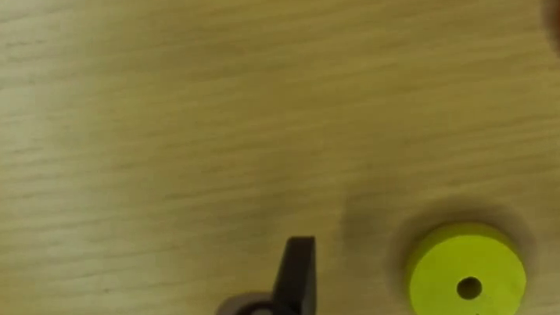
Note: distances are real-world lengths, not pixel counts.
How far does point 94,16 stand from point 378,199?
96mm

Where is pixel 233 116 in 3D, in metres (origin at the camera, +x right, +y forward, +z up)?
(-0.013, 0.172, 0.012)

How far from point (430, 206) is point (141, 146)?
0.09m

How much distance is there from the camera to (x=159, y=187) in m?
0.18

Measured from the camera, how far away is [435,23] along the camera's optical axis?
156 mm

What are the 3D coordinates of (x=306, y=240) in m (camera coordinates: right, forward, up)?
(0.007, 0.149, -0.022)

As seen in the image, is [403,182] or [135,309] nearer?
[403,182]

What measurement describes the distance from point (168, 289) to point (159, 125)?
0.05 meters

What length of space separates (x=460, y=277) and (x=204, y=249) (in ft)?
0.26

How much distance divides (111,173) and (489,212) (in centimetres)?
11.6

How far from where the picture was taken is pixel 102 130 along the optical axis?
0.588 ft

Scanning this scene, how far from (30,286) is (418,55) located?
0.471 ft

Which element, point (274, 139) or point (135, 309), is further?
point (135, 309)

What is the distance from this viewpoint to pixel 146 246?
7.41 inches

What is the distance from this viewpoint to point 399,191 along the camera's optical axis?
0.563 feet

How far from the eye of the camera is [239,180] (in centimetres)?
17.8

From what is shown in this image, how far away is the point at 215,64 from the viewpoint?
16.9 centimetres

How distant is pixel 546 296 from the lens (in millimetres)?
174

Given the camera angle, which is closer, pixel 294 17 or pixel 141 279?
pixel 294 17

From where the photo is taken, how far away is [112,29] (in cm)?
17.0

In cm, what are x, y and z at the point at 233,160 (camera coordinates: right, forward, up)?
(-1.3, 17.6, -0.1)
